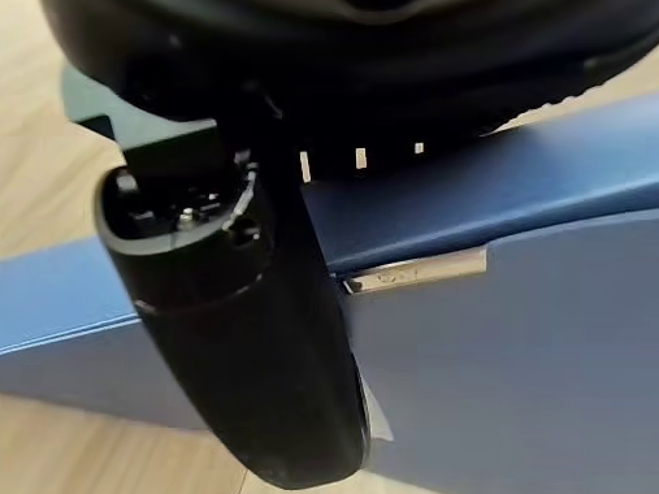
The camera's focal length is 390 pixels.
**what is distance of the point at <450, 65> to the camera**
5.2 cm

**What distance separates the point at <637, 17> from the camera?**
4.9 cm

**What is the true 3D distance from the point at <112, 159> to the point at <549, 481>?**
25.5 cm

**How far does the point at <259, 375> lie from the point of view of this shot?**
6.7 cm

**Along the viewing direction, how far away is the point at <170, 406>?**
15.9 cm

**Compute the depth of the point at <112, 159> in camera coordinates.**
21.9 cm

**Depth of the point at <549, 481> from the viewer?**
14.6 cm

